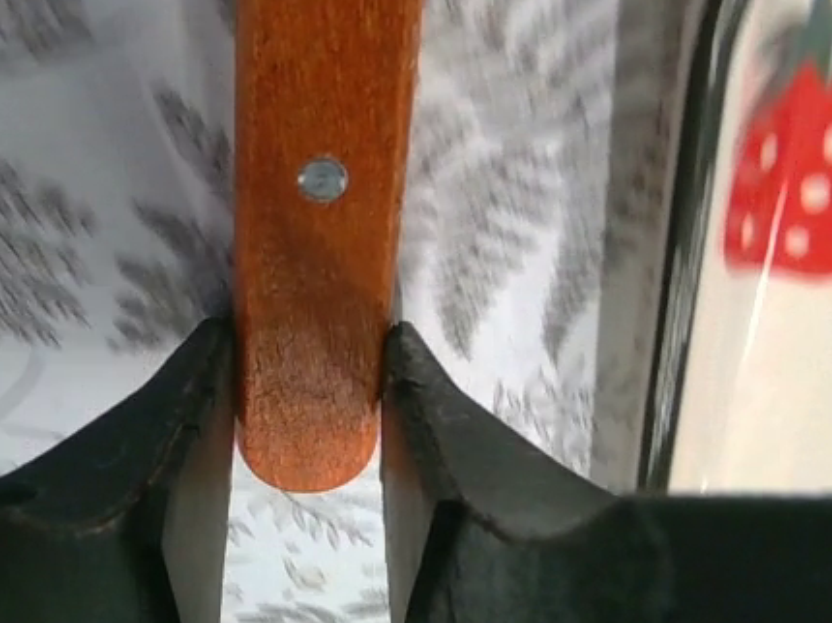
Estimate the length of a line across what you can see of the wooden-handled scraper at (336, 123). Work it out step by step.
Real span ≈ 2.2 cm
Opposite edges: (236, 119), (406, 126)
Span in the image = √((406 − 236)² + (126 − 119)²) = 170 px
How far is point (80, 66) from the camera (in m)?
0.116
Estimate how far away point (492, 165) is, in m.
0.131
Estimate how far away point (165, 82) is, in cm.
11.9
